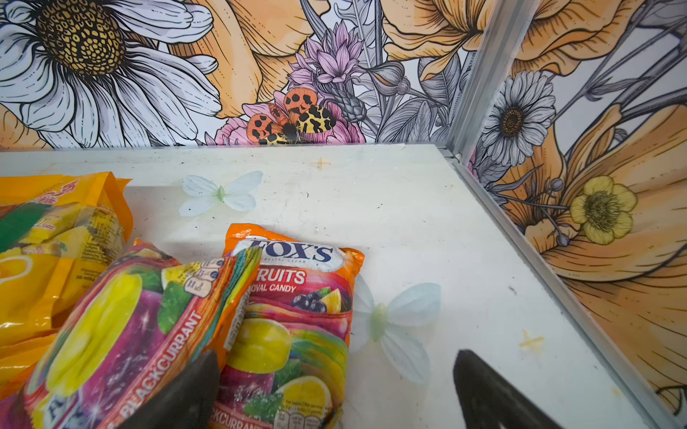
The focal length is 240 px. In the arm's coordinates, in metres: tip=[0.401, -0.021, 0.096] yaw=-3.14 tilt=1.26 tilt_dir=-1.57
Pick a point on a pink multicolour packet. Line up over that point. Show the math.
Pink multicolour packet: pixel (282, 381)
Spot straight below the gripper: (332, 402)
Offset right in the image ~ -0.029 m
Offset up in the image ~ 0.009 m
Image right, in the arm's axes = (cos(yaw), sin(yaw)) = (cos(-3.14), sin(-3.14)) = (-1.000, -0.002)
Image up, in the arm's axes = (-sin(yaw), cos(yaw)) = (0.002, -1.000)
Move = offset right * image right + offset up * image up = -0.029 * (-1.000, -0.002) + 0.009 * (0.002, -1.000) = (0.029, -0.009) m
New position = tip + move = (0.401, -0.021) + (0.029, -0.009) = (0.430, -0.030) m
Distance to move = sqrt(0.029**2 + (-0.009)**2) = 0.030 m
Lined up before the move (within 0.02 m)? 0.030 >= 0.02, so no
